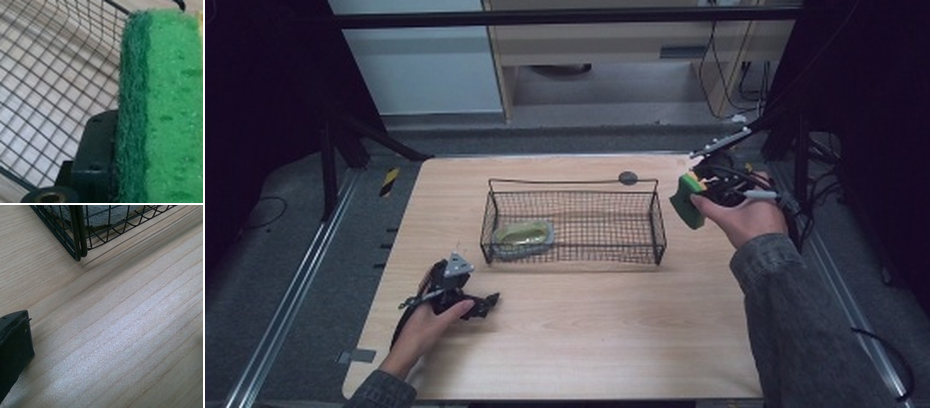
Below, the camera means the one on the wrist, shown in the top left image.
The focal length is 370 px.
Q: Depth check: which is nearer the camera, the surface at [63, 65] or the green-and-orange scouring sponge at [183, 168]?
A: the green-and-orange scouring sponge at [183, 168]
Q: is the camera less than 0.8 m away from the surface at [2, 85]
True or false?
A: true
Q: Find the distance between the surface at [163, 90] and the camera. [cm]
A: 8 cm
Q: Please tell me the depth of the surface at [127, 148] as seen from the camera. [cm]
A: 8 cm
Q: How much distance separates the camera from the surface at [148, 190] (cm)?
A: 7 cm
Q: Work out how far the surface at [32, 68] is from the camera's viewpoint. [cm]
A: 33 cm
